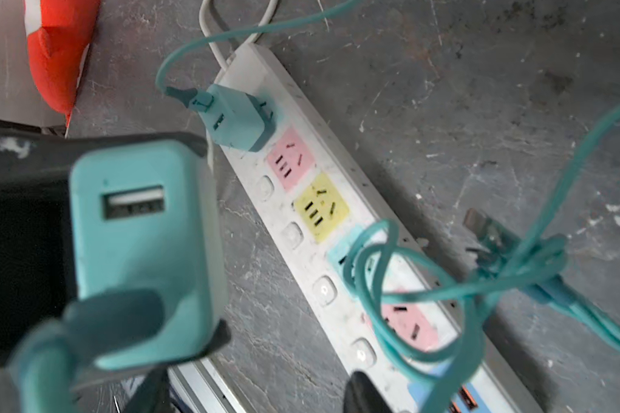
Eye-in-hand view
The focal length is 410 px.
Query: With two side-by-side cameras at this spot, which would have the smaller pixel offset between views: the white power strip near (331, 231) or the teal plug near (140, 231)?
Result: the white power strip
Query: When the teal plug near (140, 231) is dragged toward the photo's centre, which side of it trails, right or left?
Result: left
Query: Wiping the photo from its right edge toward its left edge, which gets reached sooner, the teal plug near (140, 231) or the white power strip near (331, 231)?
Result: the white power strip
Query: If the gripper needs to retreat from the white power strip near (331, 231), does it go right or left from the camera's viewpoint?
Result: left
